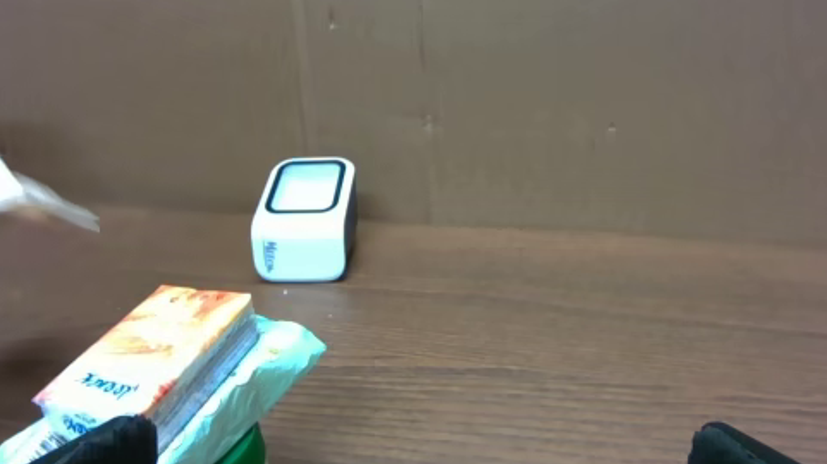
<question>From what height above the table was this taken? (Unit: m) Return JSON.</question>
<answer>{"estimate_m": 0.257}</answer>
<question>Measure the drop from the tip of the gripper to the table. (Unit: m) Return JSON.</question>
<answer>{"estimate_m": 0.185}</answer>
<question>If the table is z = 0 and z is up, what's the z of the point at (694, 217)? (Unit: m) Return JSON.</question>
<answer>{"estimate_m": 0.024}</answer>
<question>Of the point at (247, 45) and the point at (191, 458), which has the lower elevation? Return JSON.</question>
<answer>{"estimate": "point at (191, 458)"}</answer>
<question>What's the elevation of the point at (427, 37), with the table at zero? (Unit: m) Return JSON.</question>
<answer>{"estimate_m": 0.207}</answer>
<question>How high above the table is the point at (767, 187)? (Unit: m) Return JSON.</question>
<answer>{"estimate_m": 0.060}</answer>
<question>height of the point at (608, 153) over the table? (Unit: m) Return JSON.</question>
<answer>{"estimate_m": 0.090}</answer>
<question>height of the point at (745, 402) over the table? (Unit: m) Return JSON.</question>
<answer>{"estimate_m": 0.000}</answer>
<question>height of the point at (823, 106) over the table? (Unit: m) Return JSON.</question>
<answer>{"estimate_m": 0.141}</answer>
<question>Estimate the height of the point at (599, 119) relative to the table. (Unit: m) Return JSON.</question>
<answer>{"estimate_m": 0.125}</answer>
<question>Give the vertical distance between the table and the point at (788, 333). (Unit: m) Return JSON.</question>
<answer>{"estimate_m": 0.000}</answer>
